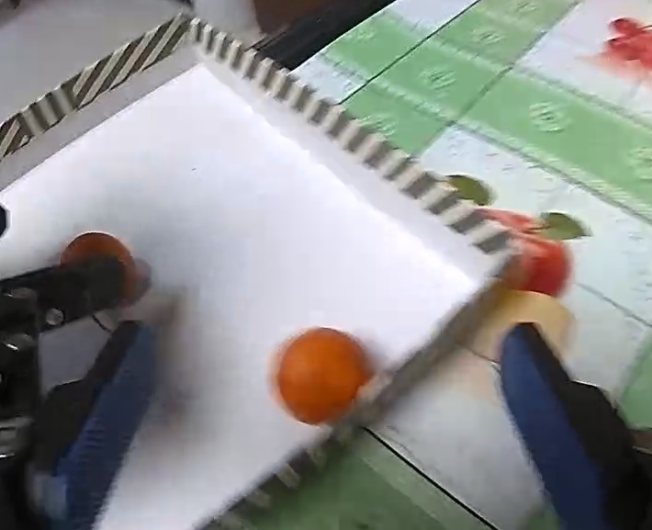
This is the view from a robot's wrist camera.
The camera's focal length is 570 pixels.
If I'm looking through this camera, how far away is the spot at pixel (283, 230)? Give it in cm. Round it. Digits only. 24
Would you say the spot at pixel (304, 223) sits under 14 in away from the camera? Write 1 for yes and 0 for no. 1
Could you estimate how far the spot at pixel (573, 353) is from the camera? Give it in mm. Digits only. 192
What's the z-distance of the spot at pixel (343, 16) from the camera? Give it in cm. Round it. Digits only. 34
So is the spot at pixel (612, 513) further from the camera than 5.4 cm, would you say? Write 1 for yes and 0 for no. 1
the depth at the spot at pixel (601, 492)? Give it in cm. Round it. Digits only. 7
